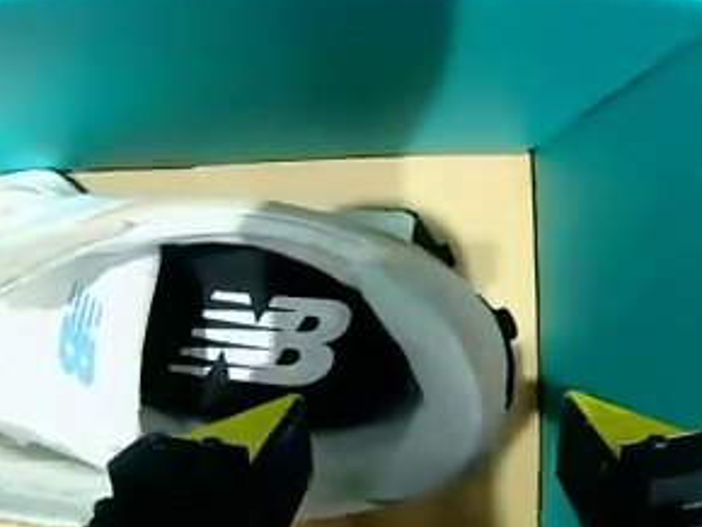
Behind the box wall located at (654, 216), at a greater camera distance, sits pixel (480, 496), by 8.9 cm.
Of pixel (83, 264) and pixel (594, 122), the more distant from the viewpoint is pixel (594, 122).
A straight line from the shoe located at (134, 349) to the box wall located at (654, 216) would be 13.8 cm long.
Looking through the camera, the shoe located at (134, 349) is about 11.5 cm away.
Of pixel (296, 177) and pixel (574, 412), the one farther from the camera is pixel (296, 177).
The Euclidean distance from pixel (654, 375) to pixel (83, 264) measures 15.6 cm.
